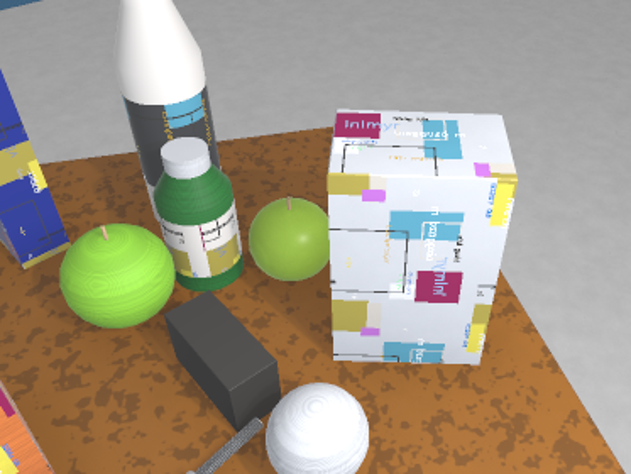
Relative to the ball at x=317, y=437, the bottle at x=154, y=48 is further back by eleven centimetres.
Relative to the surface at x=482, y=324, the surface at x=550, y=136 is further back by one hundred eighty-two centimetres.
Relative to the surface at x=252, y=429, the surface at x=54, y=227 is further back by twelve centimetres.
